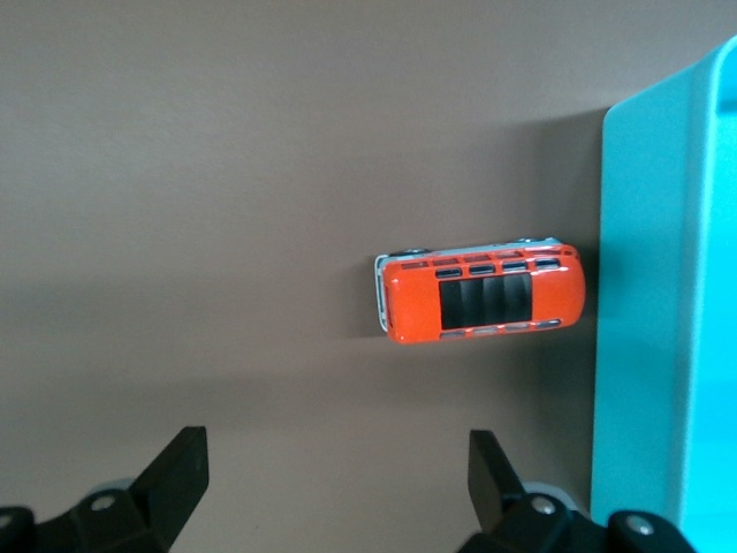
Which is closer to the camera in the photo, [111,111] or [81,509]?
[81,509]

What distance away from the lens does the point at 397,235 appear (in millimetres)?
288

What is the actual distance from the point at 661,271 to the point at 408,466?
207 mm

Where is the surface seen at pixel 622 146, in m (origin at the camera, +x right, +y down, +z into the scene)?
(0.144, -0.075, 0.253)

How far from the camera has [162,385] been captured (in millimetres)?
299

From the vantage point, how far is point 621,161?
0.838ft

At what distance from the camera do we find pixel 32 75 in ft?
0.853

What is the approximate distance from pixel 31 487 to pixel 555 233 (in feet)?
1.312

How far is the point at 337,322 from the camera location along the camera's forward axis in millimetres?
296

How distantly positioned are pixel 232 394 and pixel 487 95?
256mm

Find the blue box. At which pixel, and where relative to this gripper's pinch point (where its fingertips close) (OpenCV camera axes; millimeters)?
(662, 334), offset (157, -31, 58)

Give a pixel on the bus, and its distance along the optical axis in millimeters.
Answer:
(483,294), 243 millimeters

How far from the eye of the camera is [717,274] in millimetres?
301

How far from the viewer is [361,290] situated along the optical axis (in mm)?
293

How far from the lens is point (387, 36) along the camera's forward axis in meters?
0.265

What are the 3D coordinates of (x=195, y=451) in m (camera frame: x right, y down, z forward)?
(-0.056, 0.055, 0.141)

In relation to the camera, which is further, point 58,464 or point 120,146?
point 58,464

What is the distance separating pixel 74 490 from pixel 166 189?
223 mm

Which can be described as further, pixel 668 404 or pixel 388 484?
pixel 388 484
